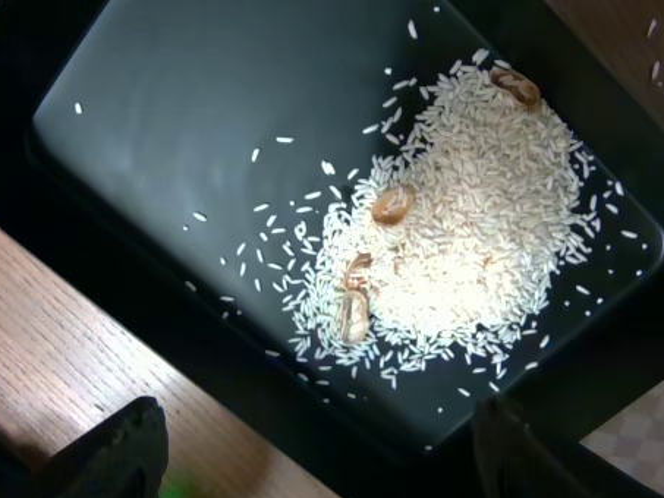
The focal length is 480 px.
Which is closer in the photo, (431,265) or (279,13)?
(279,13)

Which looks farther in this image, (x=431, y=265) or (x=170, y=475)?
(x=170, y=475)

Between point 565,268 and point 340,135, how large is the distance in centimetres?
11.5

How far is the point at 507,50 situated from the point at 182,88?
0.429 ft

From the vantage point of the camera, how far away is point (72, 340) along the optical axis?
235 millimetres

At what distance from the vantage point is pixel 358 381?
9.22 inches

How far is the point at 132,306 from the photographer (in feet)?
0.633

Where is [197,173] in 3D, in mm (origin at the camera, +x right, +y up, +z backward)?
(-59, 33, -206)

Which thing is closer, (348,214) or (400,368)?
(348,214)

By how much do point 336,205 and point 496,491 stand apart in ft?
0.470

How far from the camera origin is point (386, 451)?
245mm

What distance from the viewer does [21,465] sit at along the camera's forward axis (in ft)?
0.837

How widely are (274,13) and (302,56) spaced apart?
0.063 ft

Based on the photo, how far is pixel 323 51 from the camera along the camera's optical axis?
190 millimetres

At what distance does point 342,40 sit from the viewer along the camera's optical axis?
18.9 cm

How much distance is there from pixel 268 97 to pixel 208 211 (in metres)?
0.056

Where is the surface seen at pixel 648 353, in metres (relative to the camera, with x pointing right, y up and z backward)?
(0.127, -0.042, -0.194)

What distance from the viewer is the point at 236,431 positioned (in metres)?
0.249

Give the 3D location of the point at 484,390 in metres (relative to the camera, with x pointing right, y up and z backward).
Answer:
(0.074, -0.069, -0.233)

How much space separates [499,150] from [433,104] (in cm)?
3.3

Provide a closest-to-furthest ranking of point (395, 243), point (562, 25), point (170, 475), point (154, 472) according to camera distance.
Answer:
point (154, 472) → point (562, 25) → point (395, 243) → point (170, 475)

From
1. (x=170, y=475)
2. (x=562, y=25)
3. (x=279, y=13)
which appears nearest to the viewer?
(x=562, y=25)

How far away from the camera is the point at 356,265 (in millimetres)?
213
